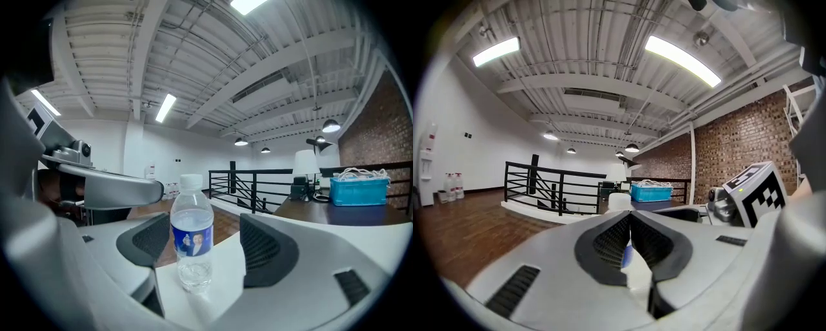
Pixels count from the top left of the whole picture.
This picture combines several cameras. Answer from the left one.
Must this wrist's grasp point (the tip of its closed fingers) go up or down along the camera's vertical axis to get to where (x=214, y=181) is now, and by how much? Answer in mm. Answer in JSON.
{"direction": "down", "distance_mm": 582}

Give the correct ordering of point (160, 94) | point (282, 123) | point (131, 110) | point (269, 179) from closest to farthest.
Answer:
point (160, 94) → point (131, 110) → point (282, 123) → point (269, 179)

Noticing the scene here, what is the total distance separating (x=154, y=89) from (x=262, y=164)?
18.439ft

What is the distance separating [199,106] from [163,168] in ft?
7.438

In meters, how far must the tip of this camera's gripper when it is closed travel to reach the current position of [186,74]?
2.333

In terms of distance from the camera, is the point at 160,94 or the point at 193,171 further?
the point at 193,171

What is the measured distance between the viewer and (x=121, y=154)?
2428mm

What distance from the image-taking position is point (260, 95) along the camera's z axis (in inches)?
65.66

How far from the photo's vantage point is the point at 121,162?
2.441 m

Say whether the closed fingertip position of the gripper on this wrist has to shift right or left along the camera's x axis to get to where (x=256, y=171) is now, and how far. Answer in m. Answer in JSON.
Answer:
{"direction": "right", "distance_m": 0.907}

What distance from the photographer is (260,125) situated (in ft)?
11.674

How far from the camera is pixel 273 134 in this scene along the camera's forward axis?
3.733 m

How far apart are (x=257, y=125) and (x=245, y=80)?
2497 millimetres

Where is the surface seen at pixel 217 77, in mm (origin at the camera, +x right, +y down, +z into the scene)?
(222, -1758, 1566)

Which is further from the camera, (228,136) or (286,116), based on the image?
(228,136)

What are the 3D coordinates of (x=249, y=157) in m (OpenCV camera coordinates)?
(2.494, -0.424, 5.330)

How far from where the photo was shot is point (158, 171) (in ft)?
9.810

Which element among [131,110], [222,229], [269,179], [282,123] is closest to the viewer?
[222,229]

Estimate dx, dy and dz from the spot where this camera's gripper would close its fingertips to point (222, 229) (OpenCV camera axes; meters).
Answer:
(0.280, 1.031, 1.352)

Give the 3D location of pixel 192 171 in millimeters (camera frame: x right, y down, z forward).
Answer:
(-527, 256, 3596)

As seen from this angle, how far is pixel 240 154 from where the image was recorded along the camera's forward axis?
4935 mm

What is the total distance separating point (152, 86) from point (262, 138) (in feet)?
15.592

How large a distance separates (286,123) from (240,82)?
298.4 centimetres

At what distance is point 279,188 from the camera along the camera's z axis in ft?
12.719

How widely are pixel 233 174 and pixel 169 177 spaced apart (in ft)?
7.109

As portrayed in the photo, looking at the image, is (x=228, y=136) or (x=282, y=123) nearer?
(x=282, y=123)

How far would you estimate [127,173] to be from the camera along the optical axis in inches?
94.64
